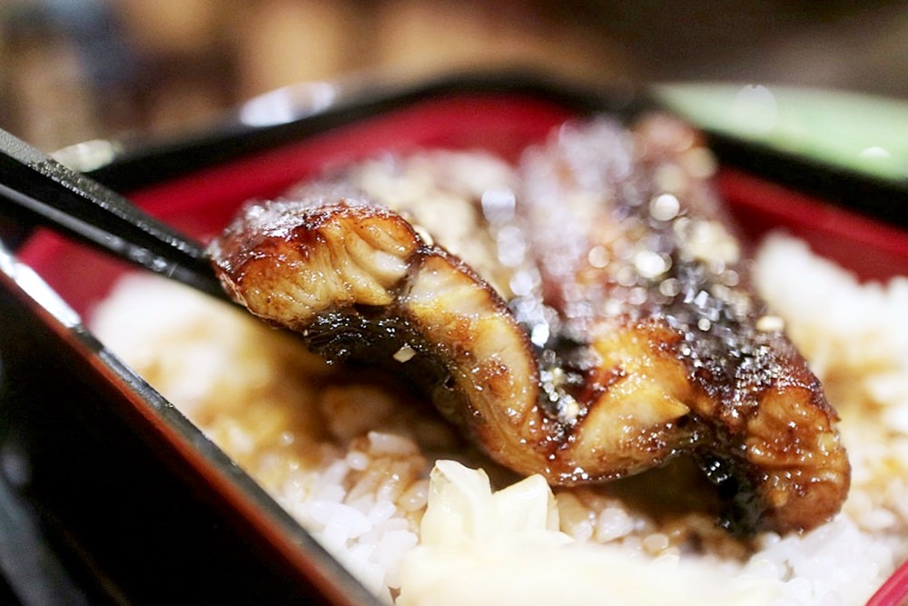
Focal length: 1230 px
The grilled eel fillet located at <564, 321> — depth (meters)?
0.157
